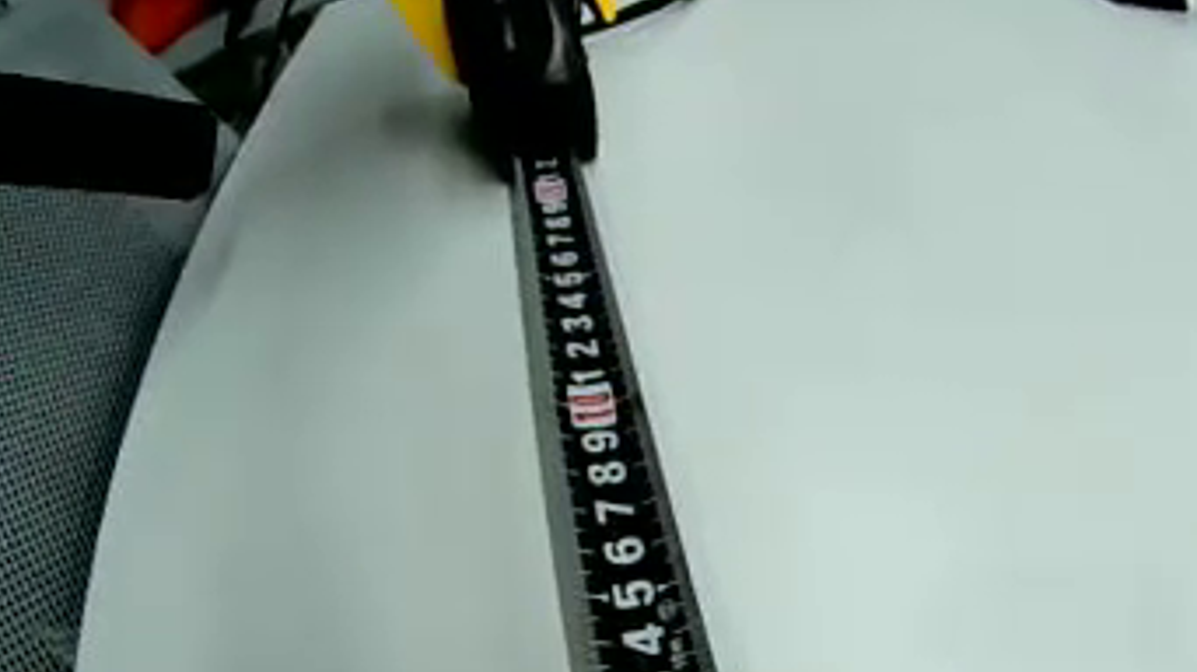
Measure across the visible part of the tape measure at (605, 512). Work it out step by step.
Actual size ≈ 2.5 cm
Endpoints: (555, 527), (666, 496)
Size in pixels = √((666 - 555)² + (527 - 496)²) = 115 px
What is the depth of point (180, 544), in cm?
16.8
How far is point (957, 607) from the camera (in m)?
0.14
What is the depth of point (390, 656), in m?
0.15
